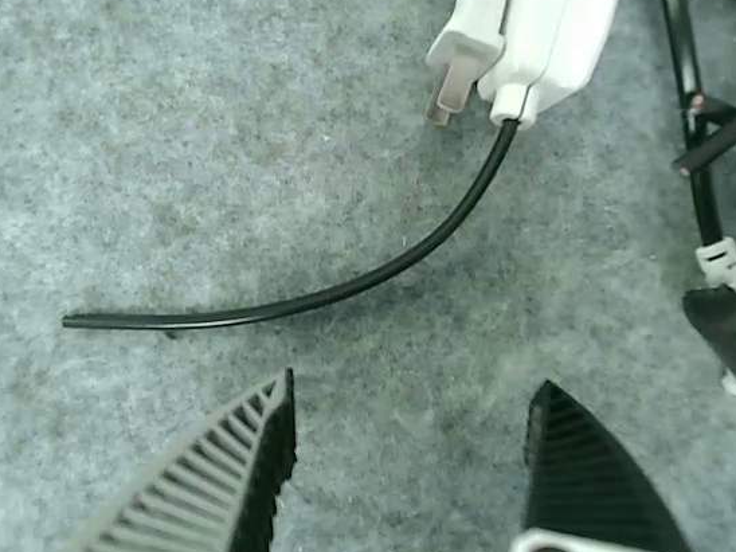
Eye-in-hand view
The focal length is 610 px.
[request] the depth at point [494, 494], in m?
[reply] approx. 0.136 m
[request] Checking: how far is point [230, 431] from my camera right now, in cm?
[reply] approx. 9.9 cm
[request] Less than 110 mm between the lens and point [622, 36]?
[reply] no
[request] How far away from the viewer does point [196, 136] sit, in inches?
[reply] approx. 5.1 in
